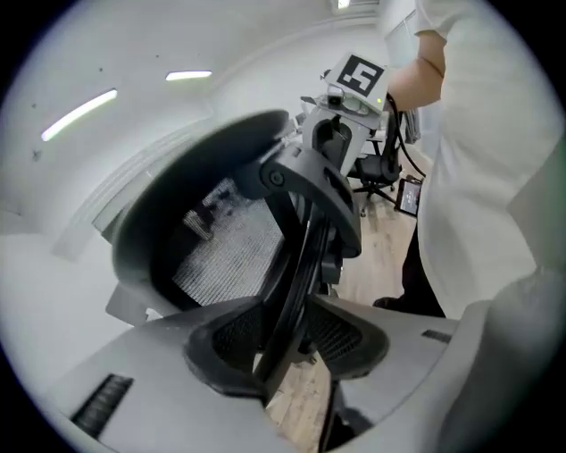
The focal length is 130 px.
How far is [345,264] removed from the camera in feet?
3.919

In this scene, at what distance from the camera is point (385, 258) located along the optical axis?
42.52 inches

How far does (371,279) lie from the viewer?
3.354ft

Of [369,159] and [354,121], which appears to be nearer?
[354,121]

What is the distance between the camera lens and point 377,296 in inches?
35.96

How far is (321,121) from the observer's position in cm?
17.8

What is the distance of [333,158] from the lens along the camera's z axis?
19.7 cm

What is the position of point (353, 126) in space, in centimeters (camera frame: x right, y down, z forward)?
(10.6, -15.2, 16.2)

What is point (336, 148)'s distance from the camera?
19.2 cm

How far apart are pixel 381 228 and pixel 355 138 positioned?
1485 mm

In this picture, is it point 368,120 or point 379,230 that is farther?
point 379,230

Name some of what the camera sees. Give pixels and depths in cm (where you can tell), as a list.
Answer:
- grey mesh [231,249]
- pale wood-plank floor [382,249]: 114.4 cm

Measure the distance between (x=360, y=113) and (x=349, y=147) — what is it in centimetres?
5.7

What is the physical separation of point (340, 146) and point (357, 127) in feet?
0.130

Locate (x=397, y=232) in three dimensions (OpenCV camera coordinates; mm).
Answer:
(1222, 65, 1175)

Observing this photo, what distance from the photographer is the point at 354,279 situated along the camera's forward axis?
1083 mm

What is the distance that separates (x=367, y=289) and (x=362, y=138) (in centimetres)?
122.3
